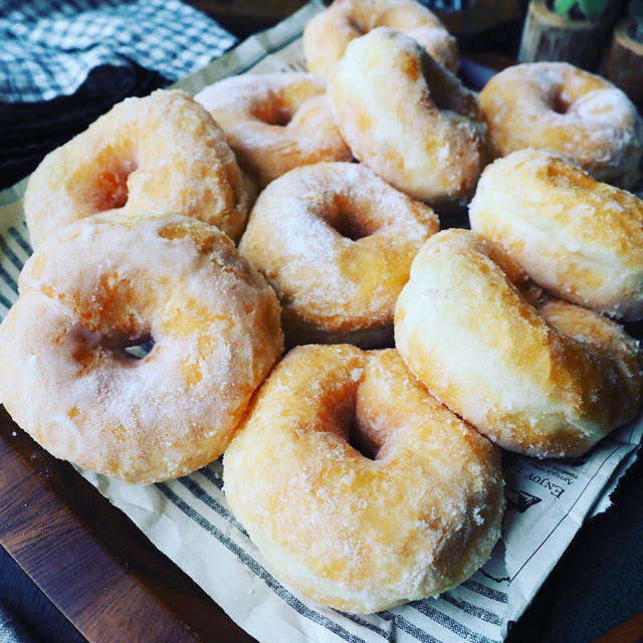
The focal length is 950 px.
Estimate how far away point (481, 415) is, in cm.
30.3
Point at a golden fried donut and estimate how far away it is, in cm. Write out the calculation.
Position in the image: (356, 493)
Endpoints: (255, 401), (476, 568)
Span in the image = √((476 - 255)² + (568 - 401)²) = 277 px
Physical span ≈ 8.5 cm
Depth = focal length · physical span / span in the image = 950 · 8.5 / 277 = 29.2 cm
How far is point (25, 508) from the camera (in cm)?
31.3
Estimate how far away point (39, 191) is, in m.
0.367
